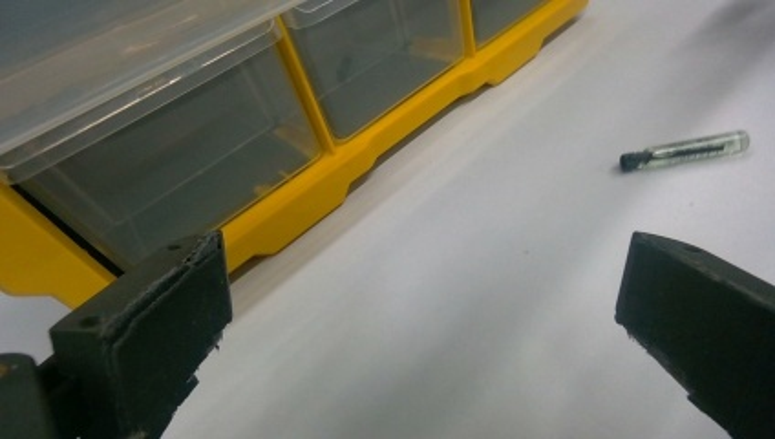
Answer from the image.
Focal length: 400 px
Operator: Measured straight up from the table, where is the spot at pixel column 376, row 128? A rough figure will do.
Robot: Its height is 1in.
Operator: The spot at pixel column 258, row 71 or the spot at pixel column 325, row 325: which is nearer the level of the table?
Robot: The spot at pixel column 325, row 325 is lower.
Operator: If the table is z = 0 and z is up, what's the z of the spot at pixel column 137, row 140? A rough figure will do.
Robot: Its height is 3in.
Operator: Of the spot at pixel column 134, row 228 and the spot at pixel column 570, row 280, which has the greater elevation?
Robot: The spot at pixel column 134, row 228 is higher.
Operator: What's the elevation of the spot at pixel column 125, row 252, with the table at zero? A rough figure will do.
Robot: Its height is 2in.
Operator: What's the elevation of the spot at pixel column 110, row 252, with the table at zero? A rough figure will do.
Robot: Its height is 2in.
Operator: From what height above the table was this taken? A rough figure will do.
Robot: The camera is at 6in.
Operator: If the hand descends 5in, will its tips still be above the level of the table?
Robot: nope
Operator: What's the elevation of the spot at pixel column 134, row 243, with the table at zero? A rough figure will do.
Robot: It's 2in up.
